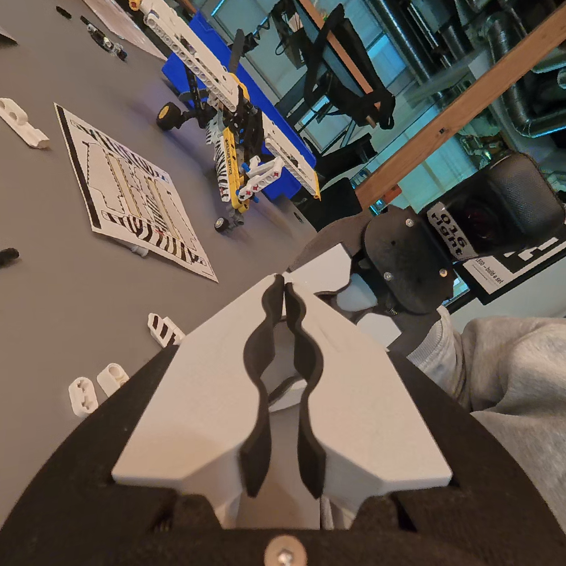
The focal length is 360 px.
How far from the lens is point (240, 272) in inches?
13.51

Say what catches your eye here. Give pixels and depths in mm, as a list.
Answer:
- part-built plane model (233, 132): 399 mm

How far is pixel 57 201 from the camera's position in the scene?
0.686 feet

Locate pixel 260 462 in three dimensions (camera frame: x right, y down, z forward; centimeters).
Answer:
(-0.4, 3.6, 6.8)

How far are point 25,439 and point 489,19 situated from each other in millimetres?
4700

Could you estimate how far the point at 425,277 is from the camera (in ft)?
0.779

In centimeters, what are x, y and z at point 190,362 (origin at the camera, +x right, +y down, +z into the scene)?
(-2.3, 2.0, 8.9)

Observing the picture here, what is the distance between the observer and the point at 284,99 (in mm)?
1841

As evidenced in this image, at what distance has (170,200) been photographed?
13.01 inches

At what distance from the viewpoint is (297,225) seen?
71.9 centimetres

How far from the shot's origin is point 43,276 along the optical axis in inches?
6.49

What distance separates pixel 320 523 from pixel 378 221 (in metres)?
0.188

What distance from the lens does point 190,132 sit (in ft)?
1.805

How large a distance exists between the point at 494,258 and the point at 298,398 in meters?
0.893
